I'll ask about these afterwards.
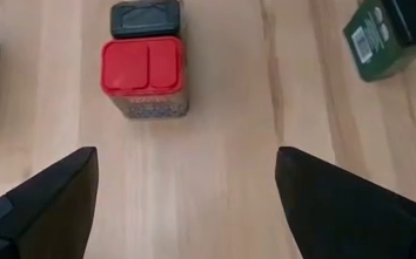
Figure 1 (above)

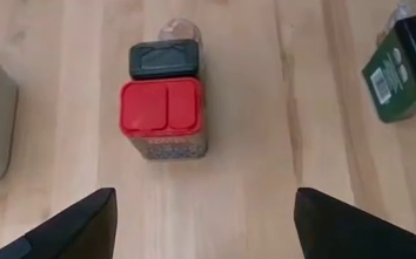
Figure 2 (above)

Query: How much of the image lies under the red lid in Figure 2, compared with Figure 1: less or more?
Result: Less.
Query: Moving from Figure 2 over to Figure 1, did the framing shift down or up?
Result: Down.
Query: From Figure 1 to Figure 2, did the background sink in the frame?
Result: Yes.
